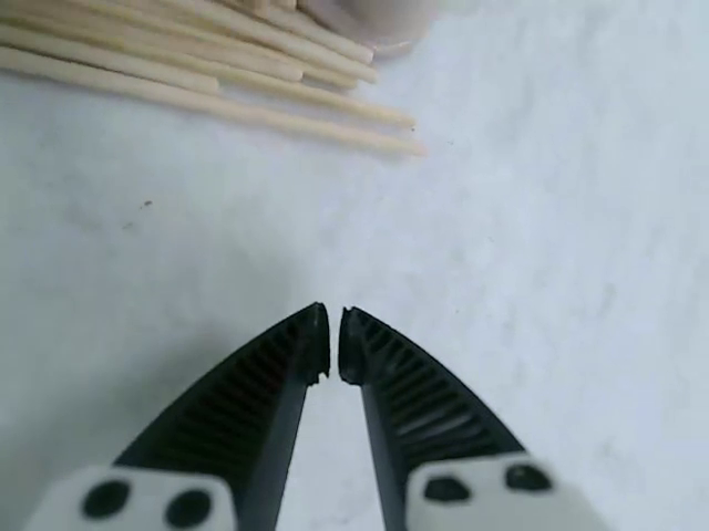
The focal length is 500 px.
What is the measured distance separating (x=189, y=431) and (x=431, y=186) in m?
0.12

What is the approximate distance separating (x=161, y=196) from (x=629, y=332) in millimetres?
170

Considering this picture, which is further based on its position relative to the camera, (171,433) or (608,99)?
(608,99)

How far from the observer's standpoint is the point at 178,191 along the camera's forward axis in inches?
5.87

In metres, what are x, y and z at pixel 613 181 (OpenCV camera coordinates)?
(0.098, -0.034, 0.200)

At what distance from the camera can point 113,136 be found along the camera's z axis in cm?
14.7

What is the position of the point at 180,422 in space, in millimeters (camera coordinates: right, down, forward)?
(-34, 28, 91)

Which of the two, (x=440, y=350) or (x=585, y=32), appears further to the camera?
(x=585, y=32)

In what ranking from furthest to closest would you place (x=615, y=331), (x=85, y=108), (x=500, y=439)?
1. (x=615, y=331)
2. (x=85, y=108)
3. (x=500, y=439)

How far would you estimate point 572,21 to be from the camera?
0.692 feet

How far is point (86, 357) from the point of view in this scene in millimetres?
133

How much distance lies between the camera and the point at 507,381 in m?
0.17

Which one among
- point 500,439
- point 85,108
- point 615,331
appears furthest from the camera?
point 615,331

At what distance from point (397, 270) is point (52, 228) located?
10.1 cm

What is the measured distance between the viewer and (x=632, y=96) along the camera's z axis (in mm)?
213

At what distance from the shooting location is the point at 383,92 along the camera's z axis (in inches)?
6.93

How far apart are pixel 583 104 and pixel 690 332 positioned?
0.10 metres

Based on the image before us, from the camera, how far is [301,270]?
156 mm

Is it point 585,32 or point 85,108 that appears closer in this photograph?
point 85,108

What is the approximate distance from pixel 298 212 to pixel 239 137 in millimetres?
30

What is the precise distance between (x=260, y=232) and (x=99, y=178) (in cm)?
4.7

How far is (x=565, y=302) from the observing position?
0.18 meters

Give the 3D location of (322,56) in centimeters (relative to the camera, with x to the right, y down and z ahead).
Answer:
(-1.4, -6.7, 16.1)
